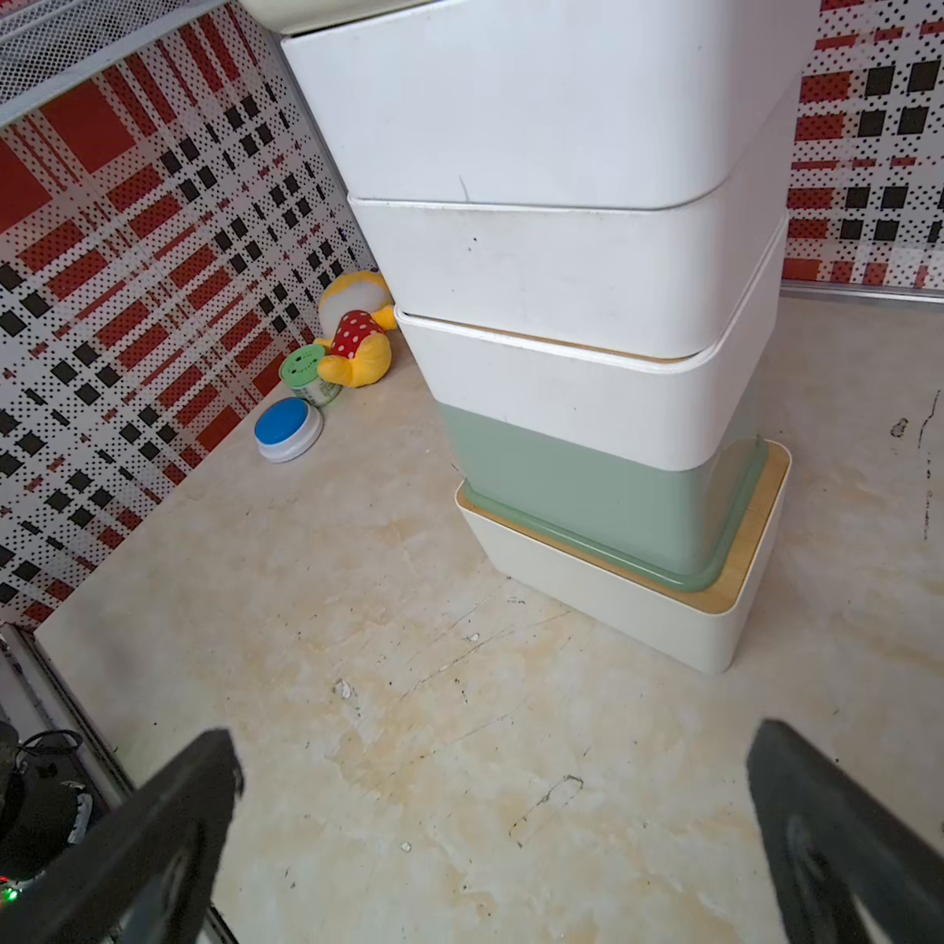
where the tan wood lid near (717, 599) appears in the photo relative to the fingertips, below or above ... above
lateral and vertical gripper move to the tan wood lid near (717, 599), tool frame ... right: 13.6cm and down: 11.5cm
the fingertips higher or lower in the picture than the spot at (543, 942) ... higher
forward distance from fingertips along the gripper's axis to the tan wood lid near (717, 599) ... 18.2cm
